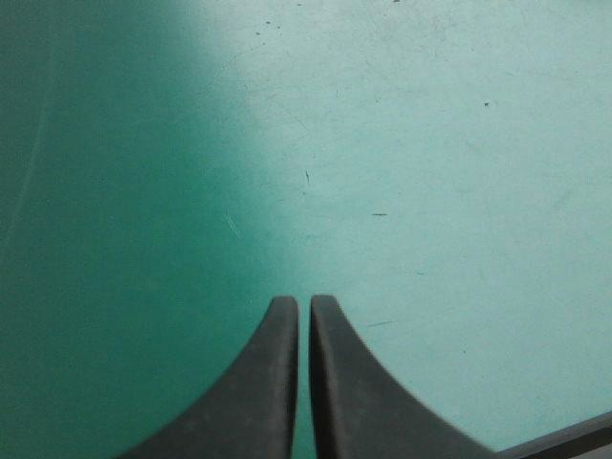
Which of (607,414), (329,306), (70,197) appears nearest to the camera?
(329,306)

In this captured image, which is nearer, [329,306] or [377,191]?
[329,306]

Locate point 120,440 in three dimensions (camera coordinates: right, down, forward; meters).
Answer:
(-0.087, 0.113, 0.229)

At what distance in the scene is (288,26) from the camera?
364 mm

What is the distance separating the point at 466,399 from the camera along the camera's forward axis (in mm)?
219

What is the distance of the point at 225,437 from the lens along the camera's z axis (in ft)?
0.204

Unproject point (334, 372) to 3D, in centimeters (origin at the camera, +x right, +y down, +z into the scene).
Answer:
(0.5, 2.9, 8.2)

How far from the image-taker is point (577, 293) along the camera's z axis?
0.237m

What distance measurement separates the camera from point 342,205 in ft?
0.915

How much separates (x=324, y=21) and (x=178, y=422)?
1.122ft

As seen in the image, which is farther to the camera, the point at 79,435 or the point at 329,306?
the point at 79,435

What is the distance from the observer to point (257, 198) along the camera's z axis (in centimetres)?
28.9

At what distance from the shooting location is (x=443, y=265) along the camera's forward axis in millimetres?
252

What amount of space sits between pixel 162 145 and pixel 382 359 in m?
0.197

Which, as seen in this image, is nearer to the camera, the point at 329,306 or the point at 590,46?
the point at 329,306

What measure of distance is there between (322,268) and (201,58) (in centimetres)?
19.5

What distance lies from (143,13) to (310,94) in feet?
0.561

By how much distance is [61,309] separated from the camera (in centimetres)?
26.8

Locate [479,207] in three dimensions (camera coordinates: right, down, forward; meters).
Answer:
(0.100, 0.000, 0.267)

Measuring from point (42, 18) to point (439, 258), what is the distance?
38.0 cm

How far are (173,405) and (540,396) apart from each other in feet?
0.565

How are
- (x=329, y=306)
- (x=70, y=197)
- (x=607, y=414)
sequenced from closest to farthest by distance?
(x=329, y=306) < (x=607, y=414) < (x=70, y=197)

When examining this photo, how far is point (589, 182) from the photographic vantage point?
0.871ft
